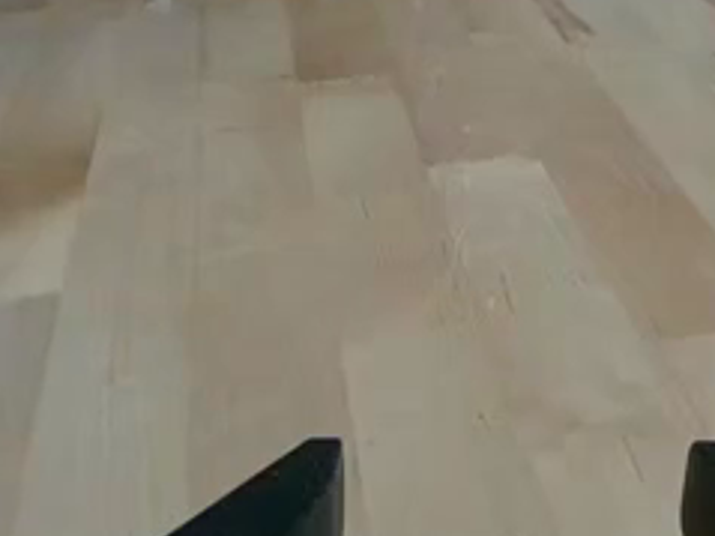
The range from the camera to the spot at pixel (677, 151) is 40.5 cm.
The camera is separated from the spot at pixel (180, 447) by 28.3 cm.
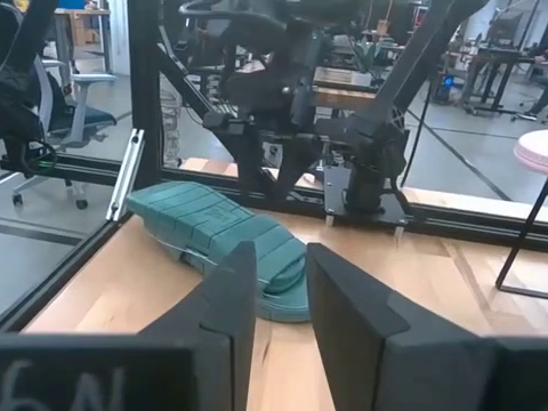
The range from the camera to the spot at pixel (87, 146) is 206.4 cm.
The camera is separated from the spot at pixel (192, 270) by 44.8 cm.
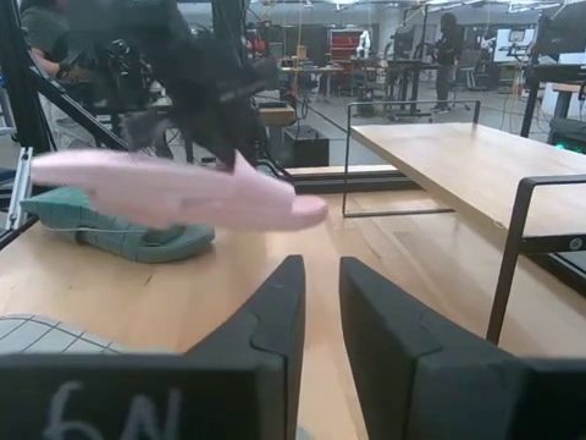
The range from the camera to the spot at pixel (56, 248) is 55.1 cm.
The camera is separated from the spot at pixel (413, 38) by 404.2 cm.
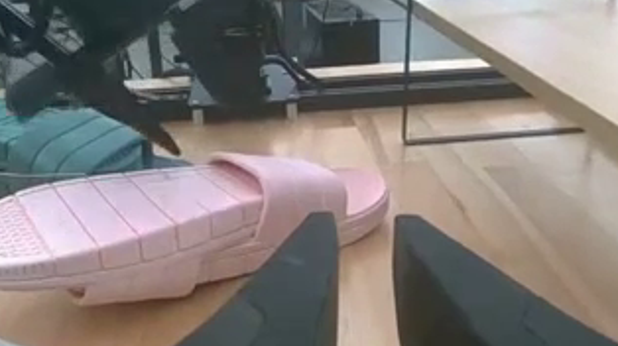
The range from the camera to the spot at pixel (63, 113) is 57.8 cm.
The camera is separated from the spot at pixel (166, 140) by 44.3 cm.
